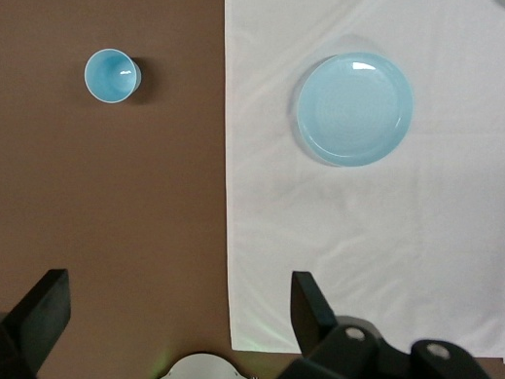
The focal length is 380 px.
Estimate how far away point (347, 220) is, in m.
0.650
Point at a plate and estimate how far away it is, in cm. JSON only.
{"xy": [354, 101], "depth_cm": 60.8}
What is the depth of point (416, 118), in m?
0.614
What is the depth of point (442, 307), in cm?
67.2
